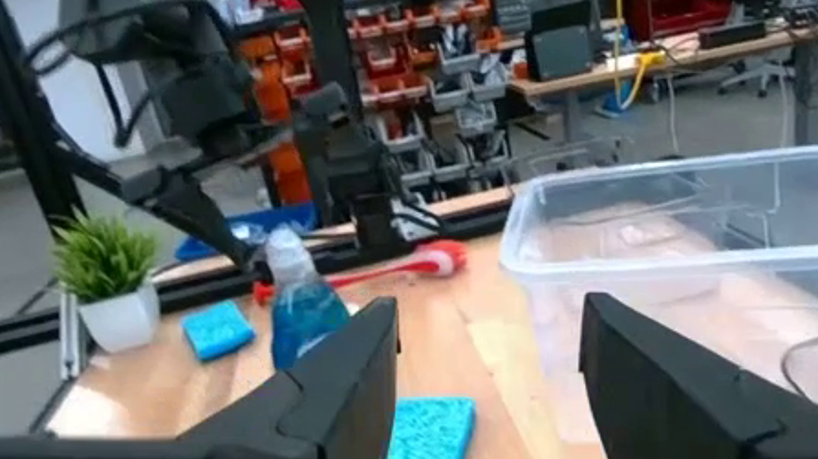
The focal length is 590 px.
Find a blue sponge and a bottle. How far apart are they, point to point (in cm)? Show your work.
Blue sponge: at (218, 331), depth: about 64.9 cm
Bottle: at (308, 311), depth: about 44.3 cm
Difference across the image: about 15.1 cm
Depth difference = 64.9 - 44.3 = 20.6 cm
Total distance = sqrt(difference across the image^2 + depth difference^2) = sqrt(15.1^2 + 20.6^2) = 25.5 cm
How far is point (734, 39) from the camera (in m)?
2.51
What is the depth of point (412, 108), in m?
2.38
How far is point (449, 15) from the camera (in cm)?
227.6
